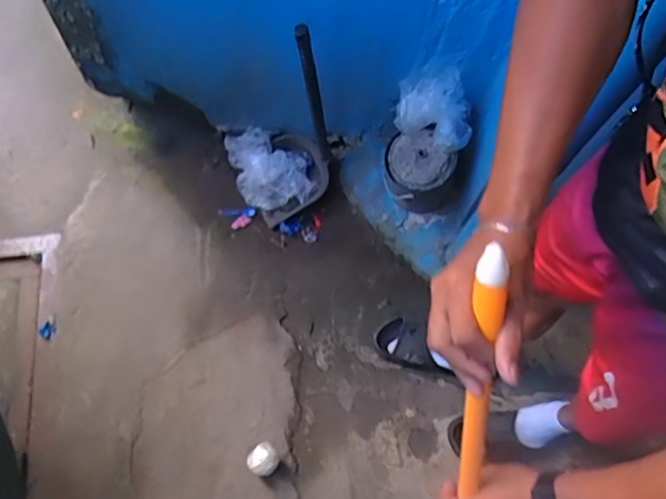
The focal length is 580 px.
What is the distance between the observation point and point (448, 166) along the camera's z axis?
1419mm

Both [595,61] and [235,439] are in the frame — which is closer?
[595,61]

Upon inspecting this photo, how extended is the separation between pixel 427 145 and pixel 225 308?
0.697 meters

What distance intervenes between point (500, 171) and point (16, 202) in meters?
1.806

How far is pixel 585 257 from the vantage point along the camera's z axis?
2.560 feet

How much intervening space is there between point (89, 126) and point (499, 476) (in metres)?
1.867

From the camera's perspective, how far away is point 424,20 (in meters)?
1.292

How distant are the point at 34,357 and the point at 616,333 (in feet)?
4.732

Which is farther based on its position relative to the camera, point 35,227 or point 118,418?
point 35,227

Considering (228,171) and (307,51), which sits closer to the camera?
(307,51)

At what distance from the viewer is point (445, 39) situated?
4.213ft

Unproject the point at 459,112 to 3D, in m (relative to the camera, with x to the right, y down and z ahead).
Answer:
(0.302, -0.329, 1.391)

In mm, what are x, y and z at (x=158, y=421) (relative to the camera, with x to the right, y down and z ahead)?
(-442, 435, 1466)

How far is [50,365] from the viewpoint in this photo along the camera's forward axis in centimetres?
154.6

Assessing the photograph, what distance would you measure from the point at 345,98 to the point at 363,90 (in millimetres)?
60

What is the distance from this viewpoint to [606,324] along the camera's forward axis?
2.496ft

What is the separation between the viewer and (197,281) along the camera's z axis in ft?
5.372

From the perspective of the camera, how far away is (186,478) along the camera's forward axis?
141.5 centimetres

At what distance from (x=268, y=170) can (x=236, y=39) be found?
1.225 ft

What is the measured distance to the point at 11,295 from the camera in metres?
1.656

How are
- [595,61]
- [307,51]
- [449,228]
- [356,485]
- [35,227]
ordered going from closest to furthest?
[595,61] → [307,51] → [356,485] → [449,228] → [35,227]

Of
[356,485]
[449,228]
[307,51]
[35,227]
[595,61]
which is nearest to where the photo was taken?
[595,61]

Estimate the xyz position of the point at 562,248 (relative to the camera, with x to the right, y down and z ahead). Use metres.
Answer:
(0.322, -0.002, 0.812)
